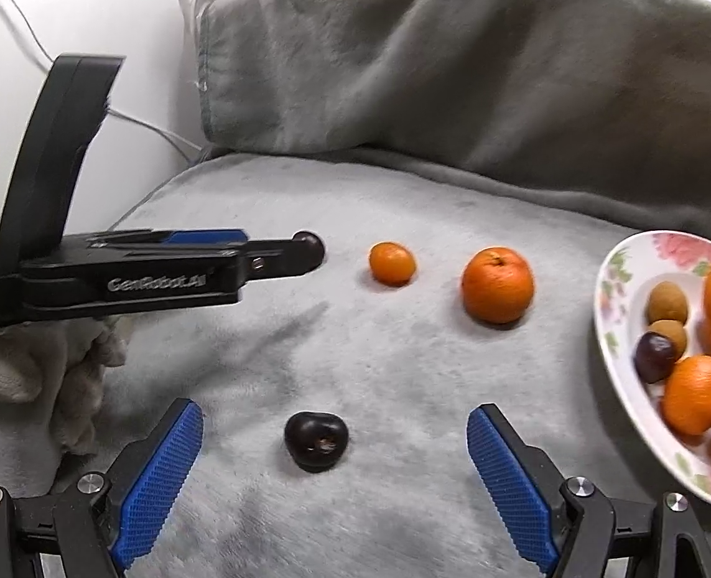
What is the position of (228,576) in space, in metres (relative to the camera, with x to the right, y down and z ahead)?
(-0.050, 0.116, 0.117)

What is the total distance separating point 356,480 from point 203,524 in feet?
0.233

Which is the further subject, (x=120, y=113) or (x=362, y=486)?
(x=120, y=113)

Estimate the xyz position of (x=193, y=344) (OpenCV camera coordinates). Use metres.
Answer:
(-0.099, 0.034, 0.218)

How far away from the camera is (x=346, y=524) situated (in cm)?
13.3

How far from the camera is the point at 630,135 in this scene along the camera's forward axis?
0.206 m

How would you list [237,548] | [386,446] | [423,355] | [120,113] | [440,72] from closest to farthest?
1. [237,548]
2. [386,446]
3. [423,355]
4. [440,72]
5. [120,113]

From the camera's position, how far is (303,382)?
190 mm

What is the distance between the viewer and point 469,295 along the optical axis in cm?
19.7

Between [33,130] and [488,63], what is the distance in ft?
0.928

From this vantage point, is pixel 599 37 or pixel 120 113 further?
pixel 120 113

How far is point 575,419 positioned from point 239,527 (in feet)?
0.517

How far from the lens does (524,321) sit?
19.7 centimetres

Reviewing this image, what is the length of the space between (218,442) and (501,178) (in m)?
0.288

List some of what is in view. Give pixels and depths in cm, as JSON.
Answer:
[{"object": "plate", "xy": [619, 278], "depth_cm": 17.5}]

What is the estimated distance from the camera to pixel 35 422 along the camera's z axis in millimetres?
117

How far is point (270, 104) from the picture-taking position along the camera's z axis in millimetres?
368

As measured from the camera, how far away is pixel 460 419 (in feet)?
0.534
